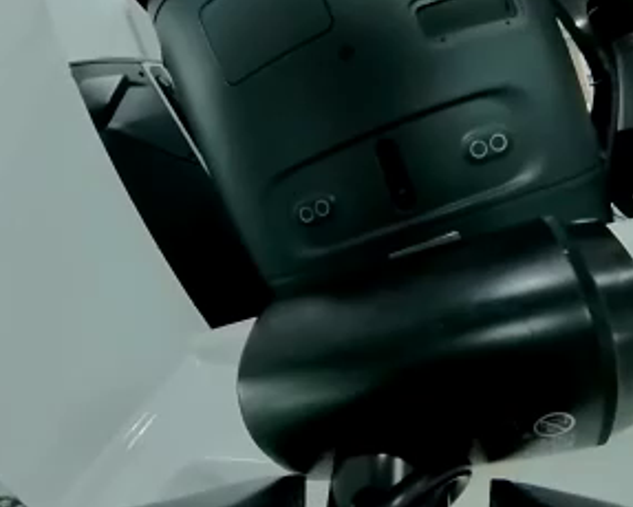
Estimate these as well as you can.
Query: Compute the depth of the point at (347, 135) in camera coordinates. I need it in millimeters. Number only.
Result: 418
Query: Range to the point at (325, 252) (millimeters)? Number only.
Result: 478
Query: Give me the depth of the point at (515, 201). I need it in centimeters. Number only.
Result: 38.1
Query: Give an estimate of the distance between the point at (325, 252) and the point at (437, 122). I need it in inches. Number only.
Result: 8.9
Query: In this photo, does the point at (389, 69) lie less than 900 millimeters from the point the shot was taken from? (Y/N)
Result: Y
